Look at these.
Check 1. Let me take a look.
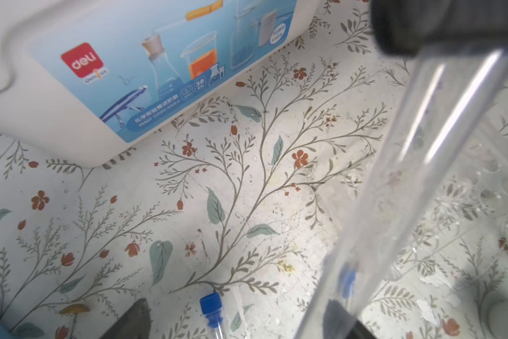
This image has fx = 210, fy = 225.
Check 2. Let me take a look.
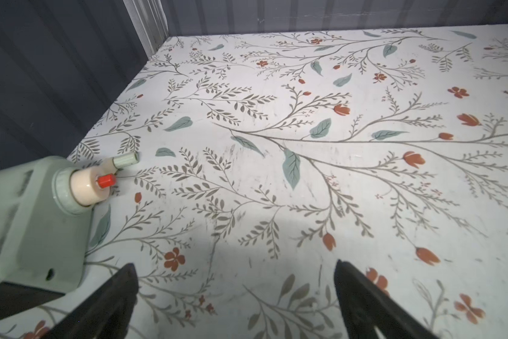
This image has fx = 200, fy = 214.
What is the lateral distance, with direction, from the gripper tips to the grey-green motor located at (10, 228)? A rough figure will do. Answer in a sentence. The arm's lateral step to align the jaws with the grey-green motor located at (10, 228) is 0.12 m left.
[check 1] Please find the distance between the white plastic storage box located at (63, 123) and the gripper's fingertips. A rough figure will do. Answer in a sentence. The distance separating the white plastic storage box located at (63, 123) from the fingertips is 0.15 m.
